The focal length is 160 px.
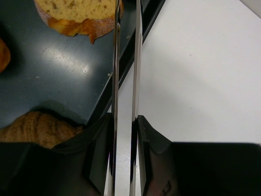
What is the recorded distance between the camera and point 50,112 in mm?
232

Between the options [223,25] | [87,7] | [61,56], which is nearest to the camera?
[87,7]

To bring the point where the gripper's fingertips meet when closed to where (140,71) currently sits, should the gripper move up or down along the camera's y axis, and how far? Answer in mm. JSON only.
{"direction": "up", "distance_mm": 59}

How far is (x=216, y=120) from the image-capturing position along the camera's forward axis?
0.28 metres

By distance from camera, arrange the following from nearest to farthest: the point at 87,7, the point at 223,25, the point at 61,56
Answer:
the point at 87,7
the point at 61,56
the point at 223,25

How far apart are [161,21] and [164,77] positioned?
8.1 cm

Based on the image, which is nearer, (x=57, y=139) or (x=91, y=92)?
(x=57, y=139)

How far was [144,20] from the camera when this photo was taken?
0.722ft

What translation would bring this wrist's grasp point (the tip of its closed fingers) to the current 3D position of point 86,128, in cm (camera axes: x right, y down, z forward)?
(-6.0, 2.6, 9.0)

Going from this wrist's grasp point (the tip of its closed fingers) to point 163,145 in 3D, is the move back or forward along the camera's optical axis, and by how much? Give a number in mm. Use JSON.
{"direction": "back", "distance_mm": 72}

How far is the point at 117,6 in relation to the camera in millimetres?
191

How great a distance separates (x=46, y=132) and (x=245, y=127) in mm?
332

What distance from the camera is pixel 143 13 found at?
0.22m

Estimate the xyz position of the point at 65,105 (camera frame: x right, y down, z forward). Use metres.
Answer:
(-0.095, 0.009, 0.233)

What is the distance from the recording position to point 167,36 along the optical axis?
0.770 ft

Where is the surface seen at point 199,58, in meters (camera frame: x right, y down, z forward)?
(0.108, -0.064, 0.250)

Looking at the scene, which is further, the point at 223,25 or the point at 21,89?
the point at 223,25

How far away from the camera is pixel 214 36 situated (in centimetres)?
24.5

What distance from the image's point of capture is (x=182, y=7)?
229mm

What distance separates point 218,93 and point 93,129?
24.2 centimetres

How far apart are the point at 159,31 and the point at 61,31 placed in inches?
5.25

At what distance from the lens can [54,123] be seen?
20.8cm

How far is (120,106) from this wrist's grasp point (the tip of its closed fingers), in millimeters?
99

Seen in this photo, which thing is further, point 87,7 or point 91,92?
point 91,92

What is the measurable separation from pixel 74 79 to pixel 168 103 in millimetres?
148

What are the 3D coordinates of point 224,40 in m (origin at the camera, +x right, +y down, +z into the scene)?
(0.148, -0.092, 0.249)

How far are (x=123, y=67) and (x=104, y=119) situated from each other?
0.382ft
